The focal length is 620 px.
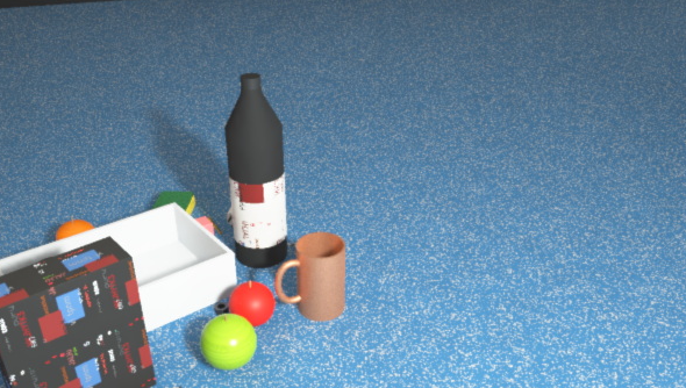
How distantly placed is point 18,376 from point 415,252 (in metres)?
0.644

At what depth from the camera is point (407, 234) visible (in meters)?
1.123

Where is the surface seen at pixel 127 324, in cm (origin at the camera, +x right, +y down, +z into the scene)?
(-25.5, 15.5, 71.9)

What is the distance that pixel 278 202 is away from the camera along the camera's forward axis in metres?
0.983

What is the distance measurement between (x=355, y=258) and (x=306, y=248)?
15.8 cm

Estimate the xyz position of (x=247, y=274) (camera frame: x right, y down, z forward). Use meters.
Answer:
(-0.156, 0.132, 1.004)

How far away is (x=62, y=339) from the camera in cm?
66.5

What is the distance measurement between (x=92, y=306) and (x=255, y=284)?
10.10 inches

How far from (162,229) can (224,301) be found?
0.204m

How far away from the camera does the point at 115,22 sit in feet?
8.445

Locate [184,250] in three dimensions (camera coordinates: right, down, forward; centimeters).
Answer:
(-27.4, 9.8, 105.9)

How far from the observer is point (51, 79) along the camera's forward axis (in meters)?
1.905

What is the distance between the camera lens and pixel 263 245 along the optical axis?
3.283ft

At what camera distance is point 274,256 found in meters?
1.020

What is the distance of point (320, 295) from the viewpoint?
2.895 ft

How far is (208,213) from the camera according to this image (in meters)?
1.180

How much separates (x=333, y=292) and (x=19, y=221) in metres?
0.658
